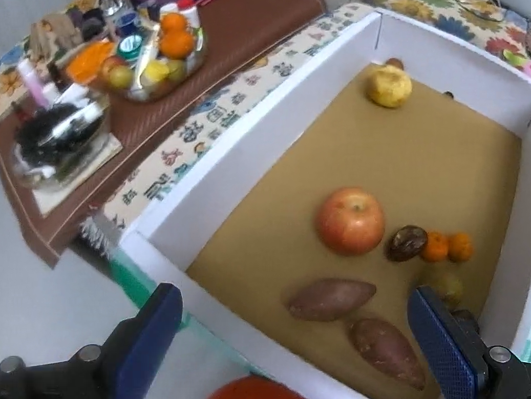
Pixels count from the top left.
Vertical direction of the red apple located at 348,219 from the yellowish fruit located at 388,87 in the frame: down
Horizontal centring requires the yellowish fruit located at 388,87 to move toward the left.
